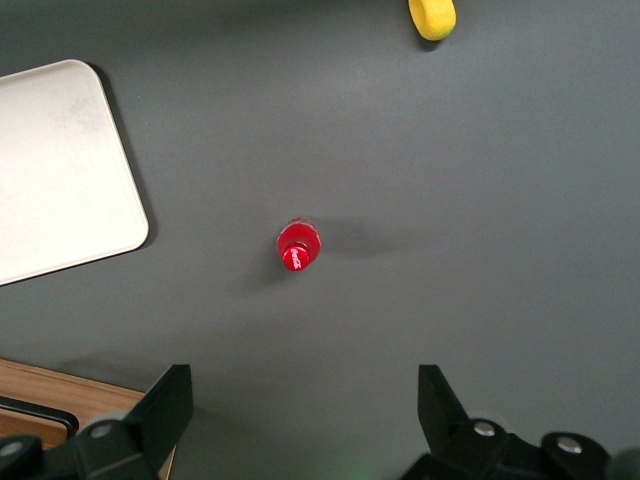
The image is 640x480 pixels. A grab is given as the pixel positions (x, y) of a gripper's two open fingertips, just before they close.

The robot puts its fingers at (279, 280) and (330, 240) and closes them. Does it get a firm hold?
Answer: Yes

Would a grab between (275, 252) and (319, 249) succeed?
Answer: Yes

